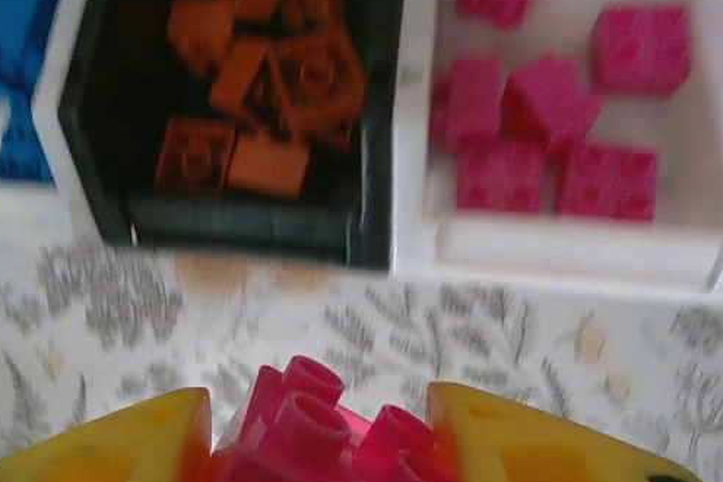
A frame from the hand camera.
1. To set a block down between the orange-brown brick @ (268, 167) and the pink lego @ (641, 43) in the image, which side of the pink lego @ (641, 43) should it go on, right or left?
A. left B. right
A.
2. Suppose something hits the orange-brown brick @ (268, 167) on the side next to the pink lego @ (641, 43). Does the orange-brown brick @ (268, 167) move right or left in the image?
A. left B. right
A.
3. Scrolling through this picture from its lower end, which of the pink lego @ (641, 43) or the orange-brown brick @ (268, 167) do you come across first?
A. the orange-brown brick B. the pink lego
A.
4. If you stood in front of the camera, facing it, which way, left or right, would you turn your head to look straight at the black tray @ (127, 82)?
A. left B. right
B.
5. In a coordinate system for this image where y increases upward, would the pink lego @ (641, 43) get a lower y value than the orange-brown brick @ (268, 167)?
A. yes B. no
B.
